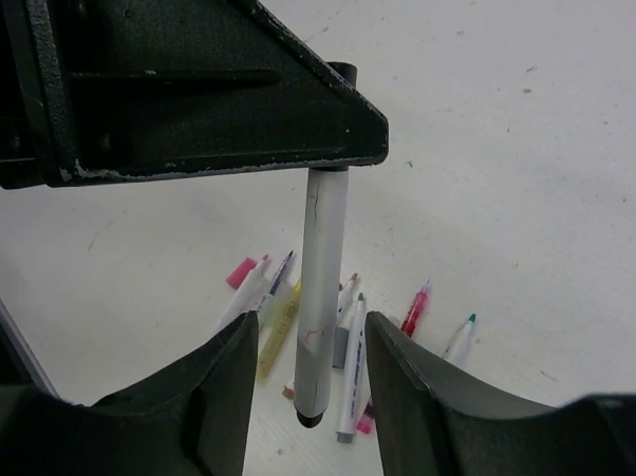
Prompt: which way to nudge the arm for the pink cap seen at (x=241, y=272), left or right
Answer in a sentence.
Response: The lateral correction needed for the pink cap seen at (x=241, y=272) is to the left.

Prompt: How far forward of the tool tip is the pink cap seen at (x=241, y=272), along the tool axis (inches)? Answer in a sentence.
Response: The forward offset of the pink cap seen at (x=241, y=272) from the gripper's fingertips along the gripper's axis is 5.8 inches.

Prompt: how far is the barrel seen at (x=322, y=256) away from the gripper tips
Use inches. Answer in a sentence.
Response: The gap from the gripper tips to the barrel seen at (x=322, y=256) is around 1.1 inches.

